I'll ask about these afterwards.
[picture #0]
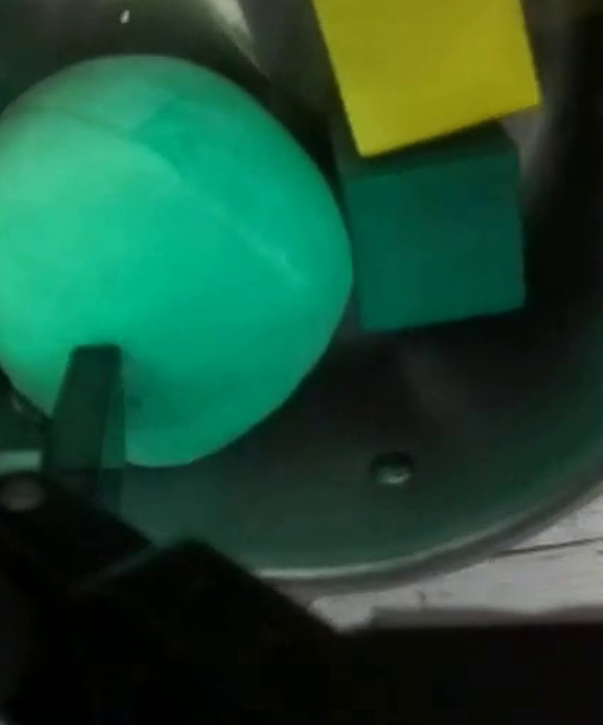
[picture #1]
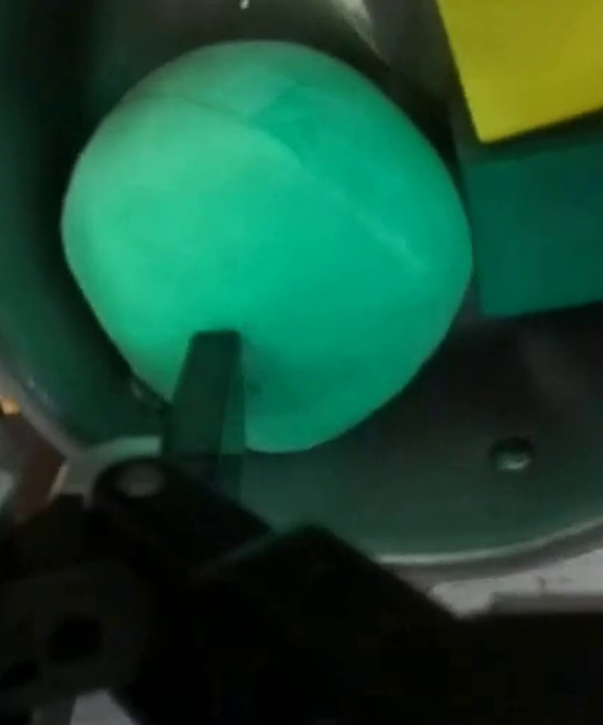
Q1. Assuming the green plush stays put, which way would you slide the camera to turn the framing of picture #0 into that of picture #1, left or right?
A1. left

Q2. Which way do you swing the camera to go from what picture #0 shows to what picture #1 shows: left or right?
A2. left

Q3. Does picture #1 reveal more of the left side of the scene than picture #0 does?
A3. yes

